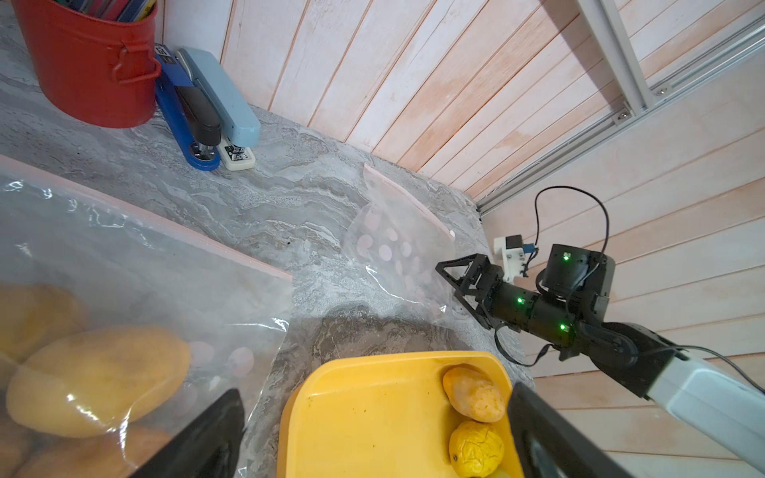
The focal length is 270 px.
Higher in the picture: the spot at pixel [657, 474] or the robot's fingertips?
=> the robot's fingertips
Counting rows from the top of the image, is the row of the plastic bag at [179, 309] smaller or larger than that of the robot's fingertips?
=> smaller
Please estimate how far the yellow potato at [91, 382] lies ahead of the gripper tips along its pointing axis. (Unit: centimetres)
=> 4.2
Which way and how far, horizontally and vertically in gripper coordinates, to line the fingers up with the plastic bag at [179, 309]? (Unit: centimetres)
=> left by 18.9 and down by 8.1
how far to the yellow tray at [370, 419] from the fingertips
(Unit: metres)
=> 0.273
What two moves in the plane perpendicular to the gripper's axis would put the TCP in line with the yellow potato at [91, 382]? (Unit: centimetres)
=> left by 16.5 and down by 4.9
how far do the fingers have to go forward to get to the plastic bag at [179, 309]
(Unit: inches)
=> 5.6
